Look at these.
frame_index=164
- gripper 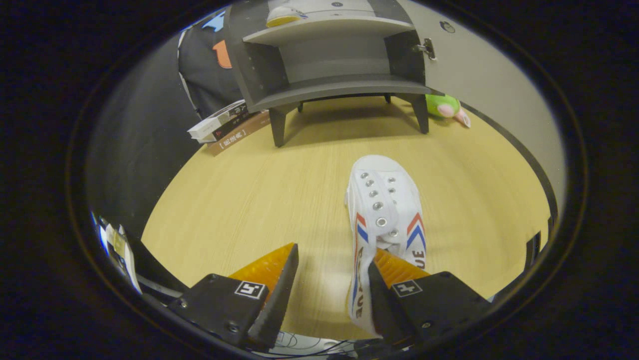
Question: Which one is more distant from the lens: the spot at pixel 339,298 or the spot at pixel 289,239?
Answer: The spot at pixel 289,239.

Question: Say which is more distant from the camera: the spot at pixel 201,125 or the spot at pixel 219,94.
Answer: The spot at pixel 219,94.

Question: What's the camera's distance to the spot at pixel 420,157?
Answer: About 262 millimetres.

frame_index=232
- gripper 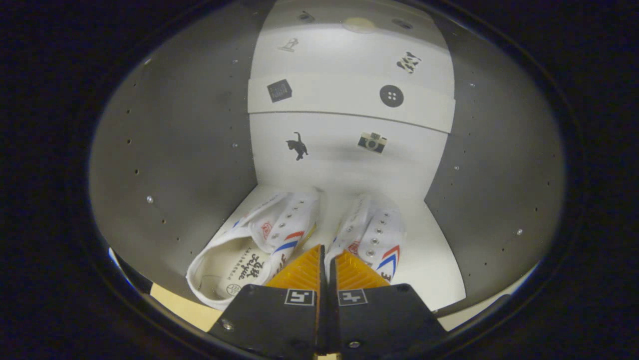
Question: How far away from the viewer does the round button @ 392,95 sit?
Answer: About 197 millimetres.

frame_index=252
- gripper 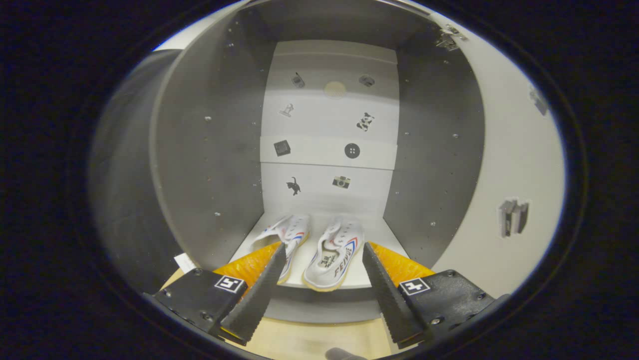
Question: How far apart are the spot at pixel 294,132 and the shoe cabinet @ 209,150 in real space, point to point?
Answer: About 233 millimetres.

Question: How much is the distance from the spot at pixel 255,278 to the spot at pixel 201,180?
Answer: About 168 millimetres.

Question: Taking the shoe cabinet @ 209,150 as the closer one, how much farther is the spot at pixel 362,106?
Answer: About 180 millimetres.

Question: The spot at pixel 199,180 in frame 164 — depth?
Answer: About 332 millimetres.

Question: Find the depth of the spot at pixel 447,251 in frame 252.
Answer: About 158 millimetres.

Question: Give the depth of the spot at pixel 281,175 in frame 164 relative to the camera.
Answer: About 288 millimetres.

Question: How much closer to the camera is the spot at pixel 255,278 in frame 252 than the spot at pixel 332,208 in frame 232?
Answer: 169 millimetres.

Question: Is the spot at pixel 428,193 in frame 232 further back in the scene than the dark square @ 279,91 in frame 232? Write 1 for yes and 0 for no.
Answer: 1

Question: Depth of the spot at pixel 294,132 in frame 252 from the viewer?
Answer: About 377 millimetres.

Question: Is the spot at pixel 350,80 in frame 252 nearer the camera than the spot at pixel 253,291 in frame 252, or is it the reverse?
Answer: The spot at pixel 253,291 in frame 252.

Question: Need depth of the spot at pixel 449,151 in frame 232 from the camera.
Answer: About 207 millimetres.

